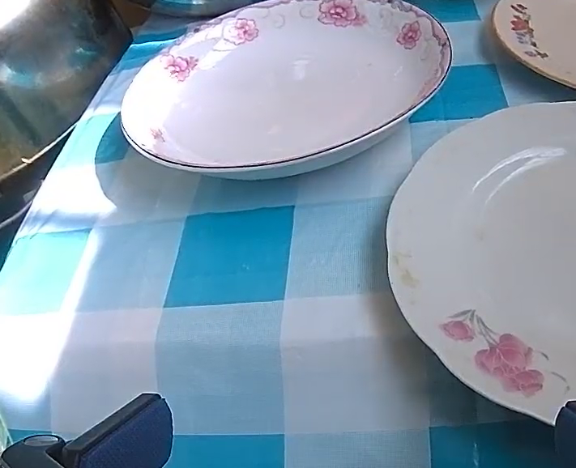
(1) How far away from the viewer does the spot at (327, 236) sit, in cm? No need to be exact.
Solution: 26
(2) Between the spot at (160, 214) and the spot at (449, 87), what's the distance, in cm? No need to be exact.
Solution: 17
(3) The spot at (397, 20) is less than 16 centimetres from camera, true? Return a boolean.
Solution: False
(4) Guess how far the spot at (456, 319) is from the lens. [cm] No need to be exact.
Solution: 20
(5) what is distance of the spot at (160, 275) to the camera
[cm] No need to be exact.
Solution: 27
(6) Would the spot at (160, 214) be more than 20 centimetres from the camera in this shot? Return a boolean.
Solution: True
